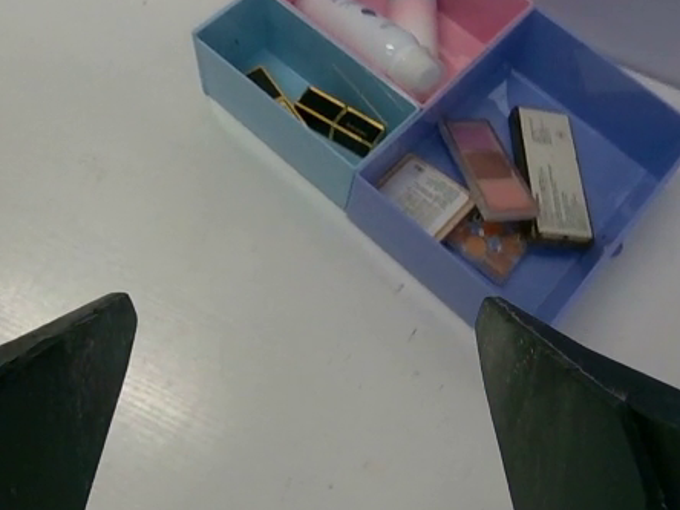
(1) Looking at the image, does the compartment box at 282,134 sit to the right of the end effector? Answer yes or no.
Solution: no
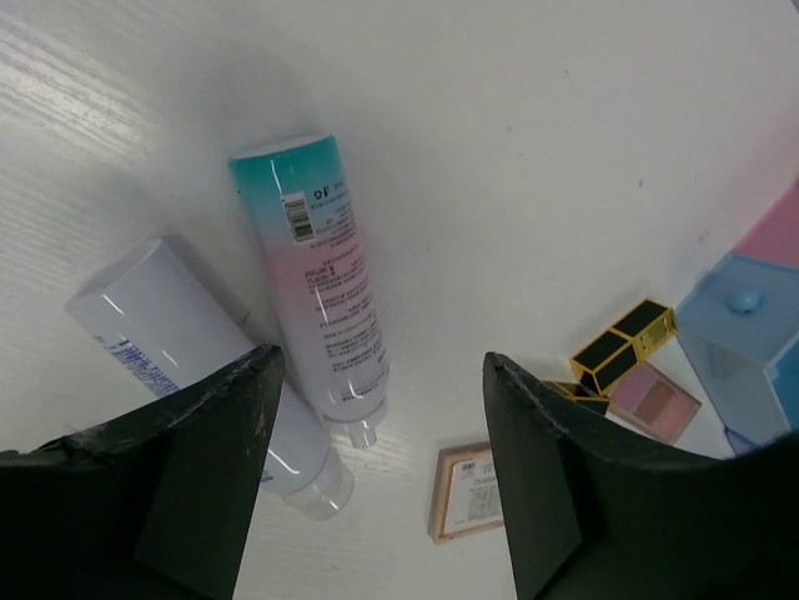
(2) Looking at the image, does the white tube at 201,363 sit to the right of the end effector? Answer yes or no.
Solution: no
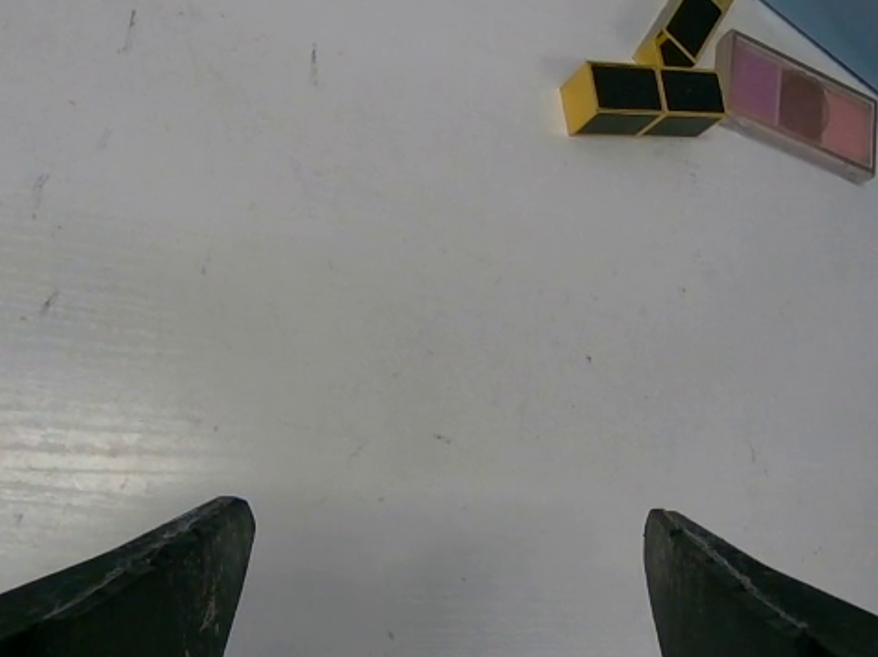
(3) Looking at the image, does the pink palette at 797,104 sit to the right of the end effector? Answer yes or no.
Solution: yes
